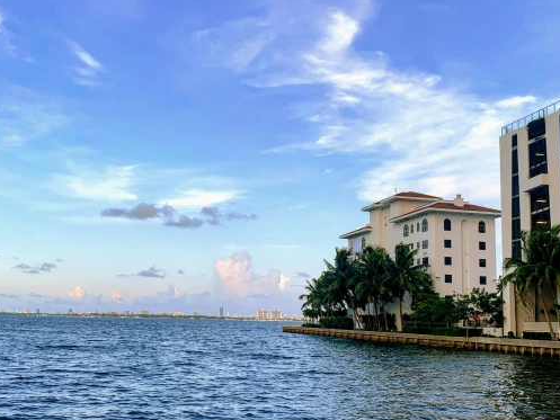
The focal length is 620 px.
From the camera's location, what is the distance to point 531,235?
222 feet

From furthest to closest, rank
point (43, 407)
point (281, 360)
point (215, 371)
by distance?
point (281, 360)
point (215, 371)
point (43, 407)

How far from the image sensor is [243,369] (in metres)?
48.7

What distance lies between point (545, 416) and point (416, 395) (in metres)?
7.32

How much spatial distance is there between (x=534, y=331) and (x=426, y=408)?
5081 cm

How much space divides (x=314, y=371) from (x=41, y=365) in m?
21.9

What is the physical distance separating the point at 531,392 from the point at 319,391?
37.1 ft

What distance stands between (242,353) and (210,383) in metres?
35.3

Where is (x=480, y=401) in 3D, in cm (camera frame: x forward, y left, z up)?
(2988, -965, -923)

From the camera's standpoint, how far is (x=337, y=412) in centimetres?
2642

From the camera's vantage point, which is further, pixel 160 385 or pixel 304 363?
pixel 304 363

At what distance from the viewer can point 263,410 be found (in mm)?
27029

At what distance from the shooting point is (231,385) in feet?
122

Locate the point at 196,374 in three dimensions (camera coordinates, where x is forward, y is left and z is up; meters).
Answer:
(43.92, 5.95, -11.74)

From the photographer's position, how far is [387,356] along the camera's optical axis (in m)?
63.0

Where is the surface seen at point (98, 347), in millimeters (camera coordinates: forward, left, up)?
(78089, 23057, -17461)

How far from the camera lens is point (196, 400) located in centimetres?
3005

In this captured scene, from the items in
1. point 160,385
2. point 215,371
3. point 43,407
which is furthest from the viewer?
point 215,371

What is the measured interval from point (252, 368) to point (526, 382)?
20862 mm

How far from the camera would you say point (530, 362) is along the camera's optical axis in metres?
55.2

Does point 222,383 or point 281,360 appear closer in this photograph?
point 222,383

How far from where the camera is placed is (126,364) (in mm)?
52153

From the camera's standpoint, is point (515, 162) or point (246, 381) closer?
point (246, 381)
